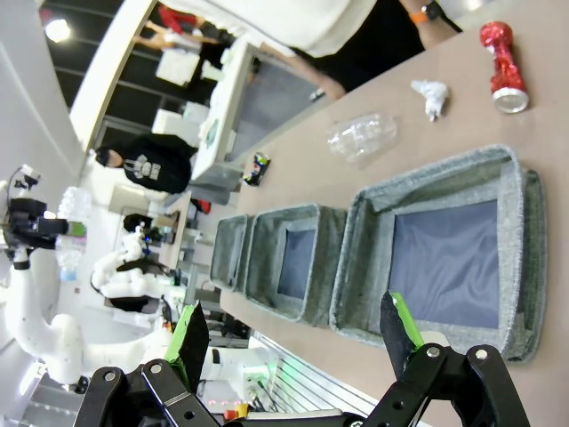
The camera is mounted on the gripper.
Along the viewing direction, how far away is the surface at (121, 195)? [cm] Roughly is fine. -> The depth of the surface at (121, 195) is 421 centimetres.
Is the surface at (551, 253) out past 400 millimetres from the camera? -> Nope
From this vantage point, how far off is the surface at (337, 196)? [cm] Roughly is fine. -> Looking through the camera, the surface at (337, 196) is about 67 centimetres away.
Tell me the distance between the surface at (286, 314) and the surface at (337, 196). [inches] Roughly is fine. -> The actual distance between the surface at (286, 314) and the surface at (337, 196) is close to 10 inches.
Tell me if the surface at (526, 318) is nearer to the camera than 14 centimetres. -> Nope
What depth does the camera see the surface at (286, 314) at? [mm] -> The camera sees the surface at (286, 314) at a depth of 635 millimetres.
